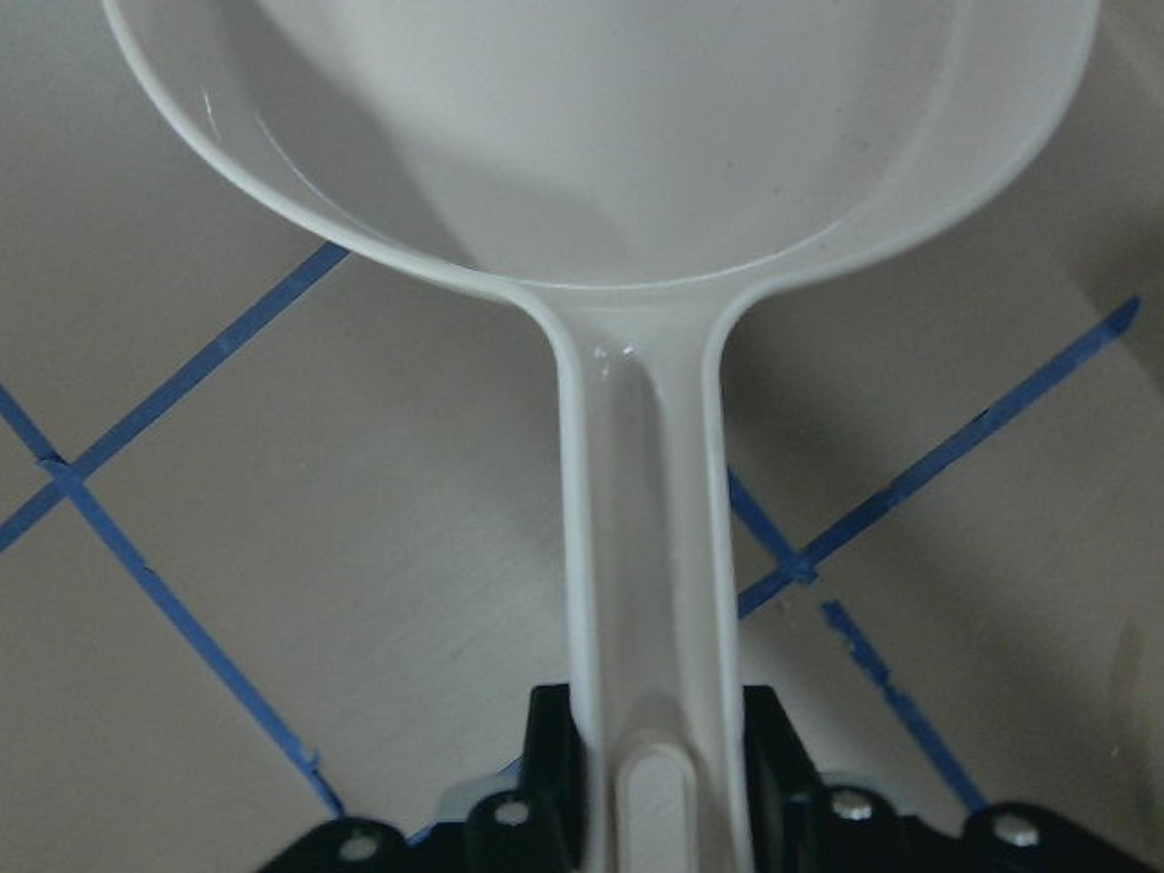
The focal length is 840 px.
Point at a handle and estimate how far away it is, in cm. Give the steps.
Position in the image: (657, 704)
Edge pixels: (568, 590), (732, 583)
Size in the image = √((732 − 568)² + (590 − 583)²) = 164 px
Real size ≈ 3.0 cm
Distance from the camera = focal length × real size ÷ size in the image = 840 × 3.0 ÷ 164 = 15.4 cm
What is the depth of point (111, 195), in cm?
37.5
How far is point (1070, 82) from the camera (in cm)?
18.4
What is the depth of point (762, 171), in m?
0.229
